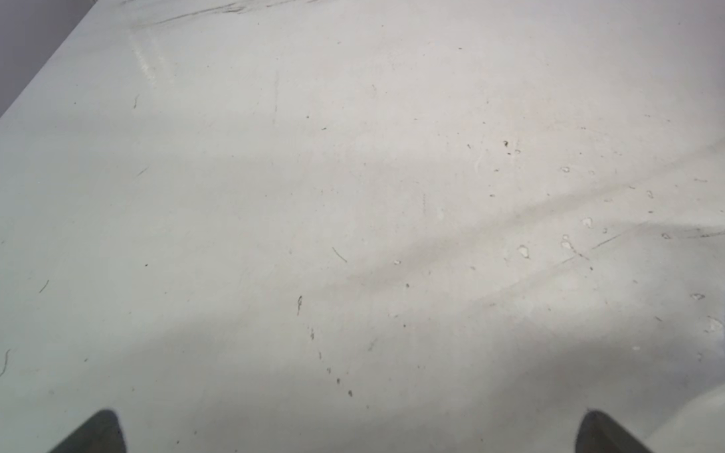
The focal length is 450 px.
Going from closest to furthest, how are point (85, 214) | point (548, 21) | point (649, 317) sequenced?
point (649, 317) → point (85, 214) → point (548, 21)

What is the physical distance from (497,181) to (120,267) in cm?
17.8

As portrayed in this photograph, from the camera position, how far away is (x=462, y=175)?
0.721 feet

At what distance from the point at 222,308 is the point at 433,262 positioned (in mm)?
90

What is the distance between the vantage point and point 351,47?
28.7 centimetres

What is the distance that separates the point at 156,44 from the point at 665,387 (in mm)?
334

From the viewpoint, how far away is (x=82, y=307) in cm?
19.1

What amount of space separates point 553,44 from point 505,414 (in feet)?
0.708

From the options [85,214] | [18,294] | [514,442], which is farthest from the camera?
[85,214]

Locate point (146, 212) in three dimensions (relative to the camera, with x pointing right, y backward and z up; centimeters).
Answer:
(-10.6, -21.8, 0.7)

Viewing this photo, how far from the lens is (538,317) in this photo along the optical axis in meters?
0.177

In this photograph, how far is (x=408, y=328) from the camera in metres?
0.178

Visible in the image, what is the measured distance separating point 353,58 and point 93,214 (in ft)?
0.556

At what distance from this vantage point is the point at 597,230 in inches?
7.79

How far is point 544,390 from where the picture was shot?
163 mm

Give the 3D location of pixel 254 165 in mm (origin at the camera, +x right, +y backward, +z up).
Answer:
(-57, -232, 31)

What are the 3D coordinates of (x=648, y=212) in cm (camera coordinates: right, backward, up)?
(12.7, -20.2, 0.7)

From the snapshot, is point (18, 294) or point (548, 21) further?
point (548, 21)

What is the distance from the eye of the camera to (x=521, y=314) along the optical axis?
17.9 cm

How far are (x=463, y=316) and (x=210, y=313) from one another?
102 mm

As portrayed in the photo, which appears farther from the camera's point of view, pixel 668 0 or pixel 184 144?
pixel 668 0

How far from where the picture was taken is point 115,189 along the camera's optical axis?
0.228 metres

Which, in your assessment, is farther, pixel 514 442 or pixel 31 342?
pixel 31 342
